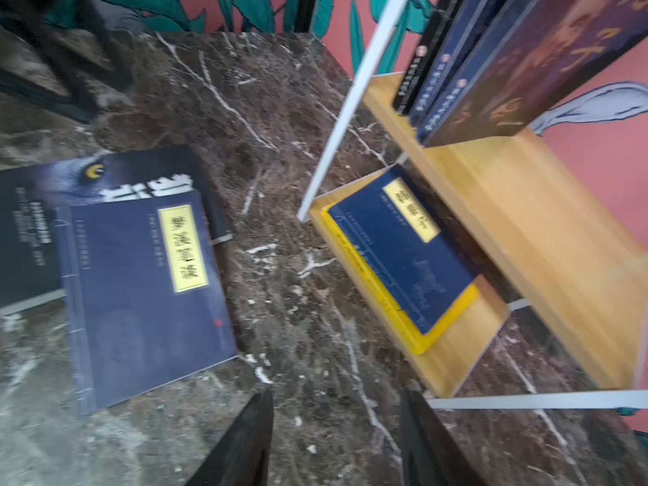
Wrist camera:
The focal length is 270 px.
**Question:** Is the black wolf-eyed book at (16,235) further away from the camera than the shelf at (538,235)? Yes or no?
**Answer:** yes

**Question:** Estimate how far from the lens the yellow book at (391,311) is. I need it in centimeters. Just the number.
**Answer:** 33

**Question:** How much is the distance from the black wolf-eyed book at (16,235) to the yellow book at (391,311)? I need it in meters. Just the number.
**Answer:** 0.39

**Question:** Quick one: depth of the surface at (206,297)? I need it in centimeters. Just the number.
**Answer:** 30

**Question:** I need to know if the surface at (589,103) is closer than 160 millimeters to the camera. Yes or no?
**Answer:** no

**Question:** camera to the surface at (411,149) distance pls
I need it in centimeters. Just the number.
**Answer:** 22

